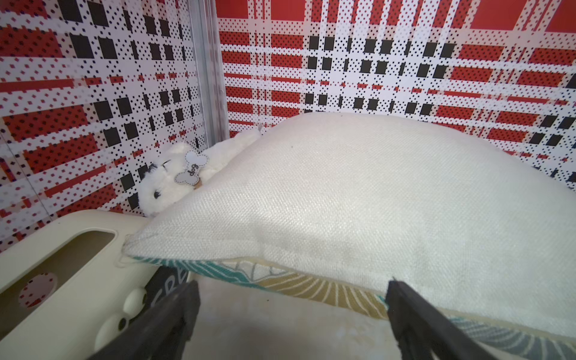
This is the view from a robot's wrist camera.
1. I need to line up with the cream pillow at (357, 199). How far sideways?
5.1 cm right or so.
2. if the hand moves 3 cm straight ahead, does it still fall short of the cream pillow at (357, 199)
Yes.
